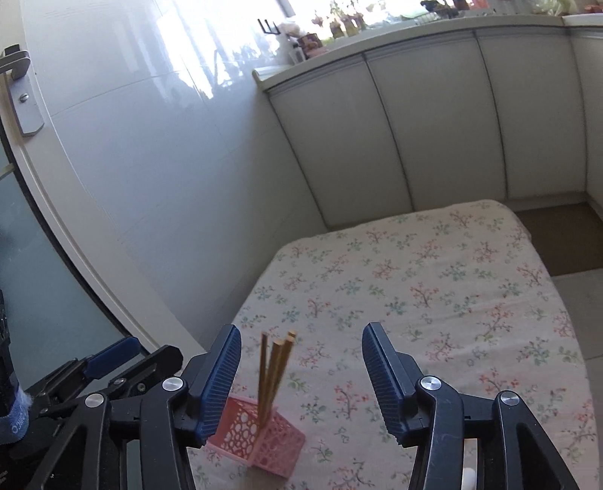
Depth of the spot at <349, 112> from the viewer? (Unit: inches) 34.7in.
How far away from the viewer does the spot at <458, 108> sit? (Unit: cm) 73.0cm.
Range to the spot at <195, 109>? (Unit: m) 0.639m.
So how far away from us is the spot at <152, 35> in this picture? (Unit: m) 0.491m.
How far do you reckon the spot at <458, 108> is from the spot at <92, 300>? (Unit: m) 1.063m.
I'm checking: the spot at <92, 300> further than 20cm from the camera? Yes.
